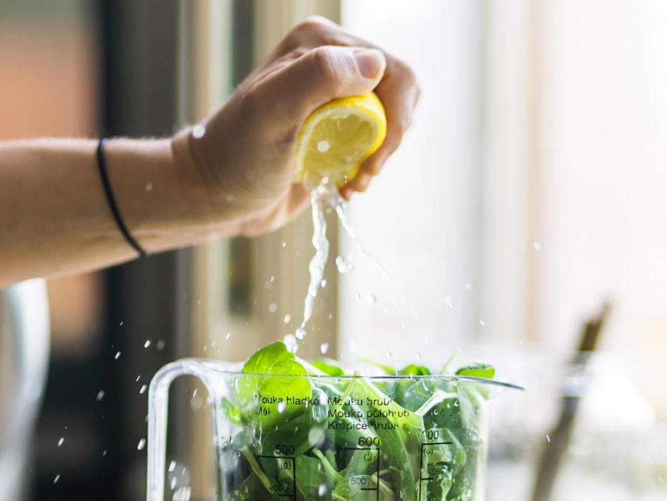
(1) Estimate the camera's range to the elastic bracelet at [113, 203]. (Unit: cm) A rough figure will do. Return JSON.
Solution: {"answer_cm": 67}
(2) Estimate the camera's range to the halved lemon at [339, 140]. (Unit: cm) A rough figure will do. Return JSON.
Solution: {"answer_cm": 64}
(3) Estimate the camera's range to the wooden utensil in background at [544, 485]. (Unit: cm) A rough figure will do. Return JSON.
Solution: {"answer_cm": 75}
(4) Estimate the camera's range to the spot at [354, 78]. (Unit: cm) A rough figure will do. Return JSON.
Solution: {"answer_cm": 61}
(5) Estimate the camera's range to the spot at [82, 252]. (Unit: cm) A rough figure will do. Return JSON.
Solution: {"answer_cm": 68}
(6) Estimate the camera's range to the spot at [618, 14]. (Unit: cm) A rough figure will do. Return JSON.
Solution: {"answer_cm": 101}
